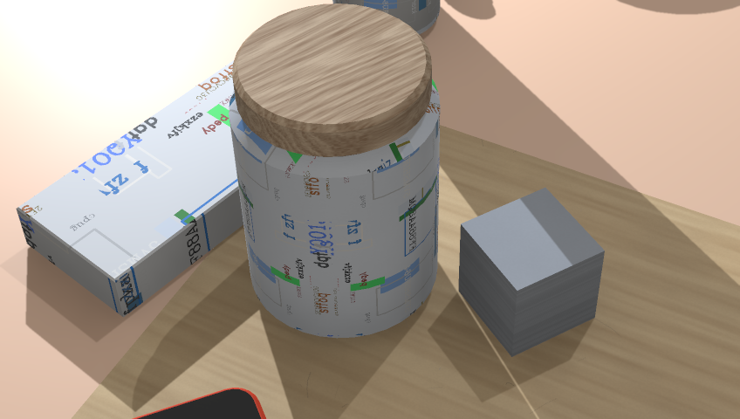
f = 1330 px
depth from camera for the jar at <338, 168>
(in m) A rough figure will do.

Approximately 0.45 m.

I'd like the distance from the camera to the box at <144, 201>. (in m) A rough figure will do.

Looks like 0.54 m.

If I'm looking through this camera, how far away is pixel <334, 82> in m? A rough figure will do.

Close to 0.45 m.

Is pixel <182, 175> out past 0.3 m from the camera? True or false?

True.

the depth at pixel <320, 277> in m? A rough figure will do.

Roughly 0.49 m from the viewpoint.

How far apart are the box at <144, 201> and the cube at <529, 271> in real space, point to point in m? A rough figure will do.

0.16 m

Given 1 m, is pixel <234, 202> nearer the camera than that? True or false?

True.

Give me the range from the camera to the cube at <529, 271>. (in m) A rough figure will do.

Depth: 0.49 m.

